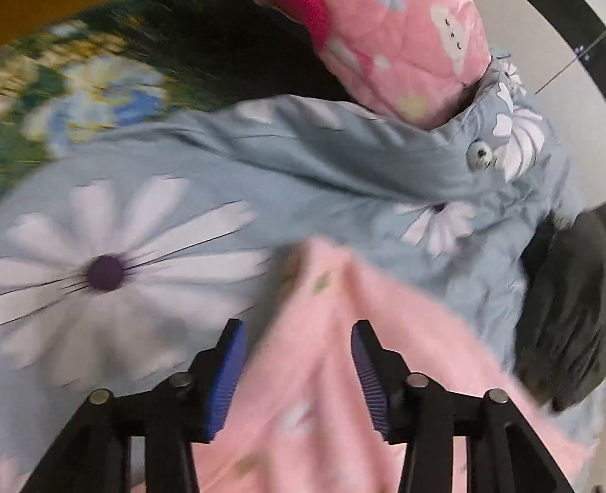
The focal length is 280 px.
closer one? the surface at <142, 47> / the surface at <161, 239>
surface at <161, 239>
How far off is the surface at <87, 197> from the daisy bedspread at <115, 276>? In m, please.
0.078
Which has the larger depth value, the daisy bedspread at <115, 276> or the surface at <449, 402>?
daisy bedspread at <115, 276>
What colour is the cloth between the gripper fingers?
Light pink
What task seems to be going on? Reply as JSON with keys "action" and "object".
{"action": "picking up or handling", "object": "pink cloth"}
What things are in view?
A pink cloth, a grey-blue fabric with white daisies, a pink patterned padded item, a dark bunched fabric, a floral fabric and two black gripper fingers are in view.
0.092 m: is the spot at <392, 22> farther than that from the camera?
Yes.
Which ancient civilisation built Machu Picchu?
Machu Picchu was built by the Inca.
